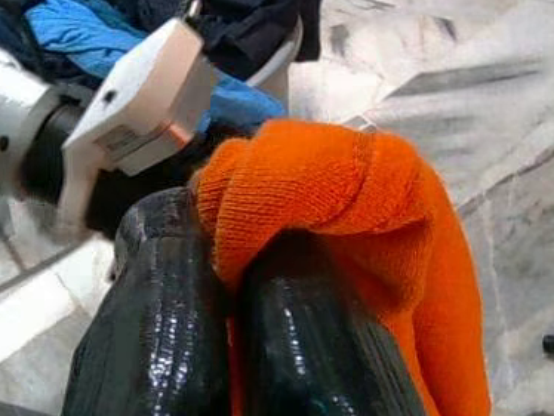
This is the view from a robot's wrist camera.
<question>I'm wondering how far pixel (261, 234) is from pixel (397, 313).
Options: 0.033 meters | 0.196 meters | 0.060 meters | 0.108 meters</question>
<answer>0.033 meters</answer>
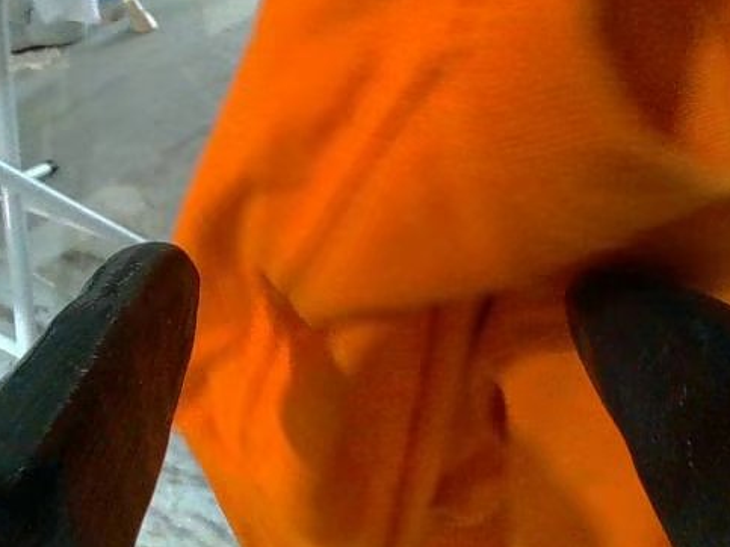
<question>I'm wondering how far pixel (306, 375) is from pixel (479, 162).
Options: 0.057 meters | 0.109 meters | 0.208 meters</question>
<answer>0.057 meters</answer>
